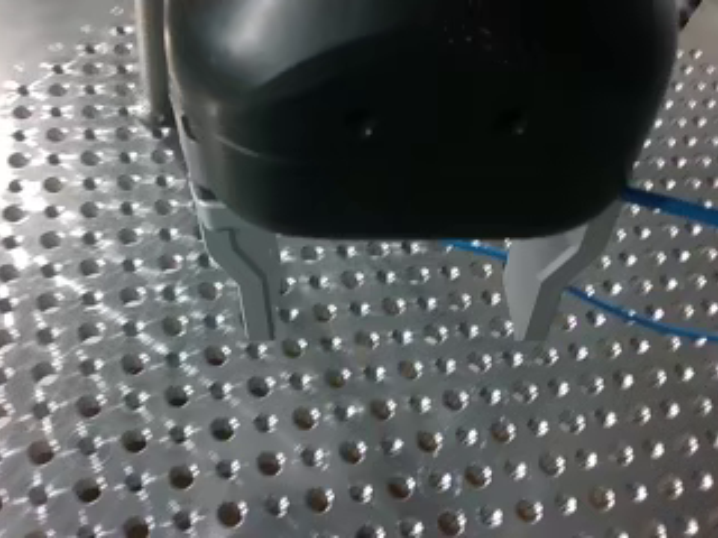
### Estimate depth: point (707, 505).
Approximately 24.7 centimetres.

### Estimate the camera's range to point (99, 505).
Approximately 21.0 centimetres.

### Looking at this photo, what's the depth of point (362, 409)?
Approximately 24.5 centimetres.

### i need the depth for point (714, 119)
Approximately 38.1 centimetres.

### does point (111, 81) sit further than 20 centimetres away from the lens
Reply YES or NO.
YES.

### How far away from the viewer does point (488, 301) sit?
Approximately 28.2 centimetres.

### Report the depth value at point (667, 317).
Approximately 29.4 centimetres.

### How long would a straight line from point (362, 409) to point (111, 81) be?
Approximately 19.4 centimetres.

